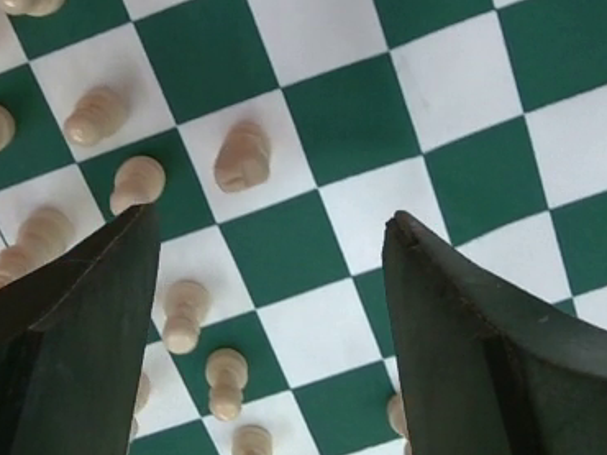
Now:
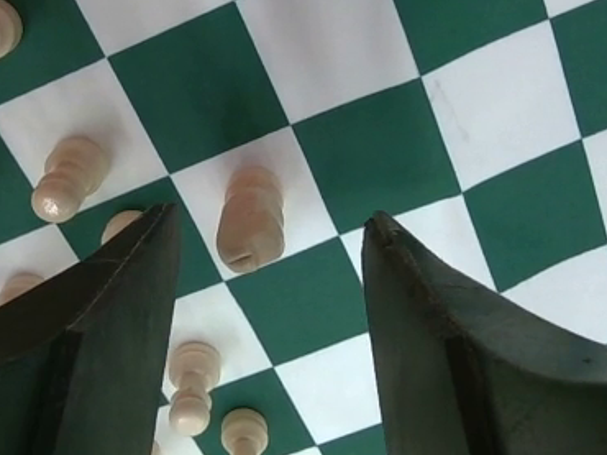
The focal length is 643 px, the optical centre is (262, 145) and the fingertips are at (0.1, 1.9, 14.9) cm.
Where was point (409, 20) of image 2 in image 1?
[381, 3]
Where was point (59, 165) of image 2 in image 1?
[87, 105]
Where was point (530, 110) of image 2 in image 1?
[480, 86]
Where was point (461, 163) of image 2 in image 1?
[422, 128]
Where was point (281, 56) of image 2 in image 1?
[275, 29]
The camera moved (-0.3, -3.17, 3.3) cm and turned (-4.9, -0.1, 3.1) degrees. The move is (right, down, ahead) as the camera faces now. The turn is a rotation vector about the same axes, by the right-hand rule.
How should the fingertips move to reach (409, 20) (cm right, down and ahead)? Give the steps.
Match in image 1: (381, 3)
Lens distortion: small
Without the rotation = (381, 3) rotated by (4.9, 0.1, -3.1) degrees = (375, -62)
Shift in y = -62 - 20 = -82 px
Pixels from centre = -62 - 145 = -207 px
Depth = (focal length * move down - pixels from centre * move ahead) / shift = (643 * (-3.17) - (-207) * 3.3) / (-82) = (-2038.31 - (-683.1)) / (-82) = -1355.21 / (-82) = 16.5 cm
Right of the camera = (x - centre x) * depth / focal length = (409 - 262) * 16.5 / 643 = 3.8 cm
Down from the camera = (y - centre y) * depth / focal length = (20 - 145) * 16.5 / 643 = -3.2 cm
From the fingertips = (right, down, depth) - fingertips = (3.8, -3.2, 16.5) - (0.1, 1.9, 14.9) = (3.7, -5.1, 1.6) cm
Between the fingers? no
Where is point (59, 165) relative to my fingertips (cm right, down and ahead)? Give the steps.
Match in image 1: (87, 105)
Lens distortion: small
Without the rotation = (87, 105) rotated by (4.9, 0.1, -3.1) degrees = (83, 59)
Shift in y = 59 - 165 = -106 px
Pixels from centre = 59 - 145 = -86 px
Depth = (focal length * move down - pixels from centre * move ahead) / shift = (643 * (-3.17) - (-86) * 3.3) / (-106) = (-2038.31 - (-283.8)) / (-106) = -1754.51 / (-106) = 16.6 cm
Right of the camera = (x - centre x) * depth / focal length = (59 - 262) * 16.6 / 643 = -5.2 cm
Down from the camera = (y - centre y) * depth / focal length = (165 - 145) * 16.6 / 643 = 0.5 cm
From the fingertips = (right, down, depth) - fingertips = (-5.2, 0.5, 16.6) - (0.1, 1.9, 14.9) = (-5.3, -1.4, 1.7) cm
Between the fingers? no
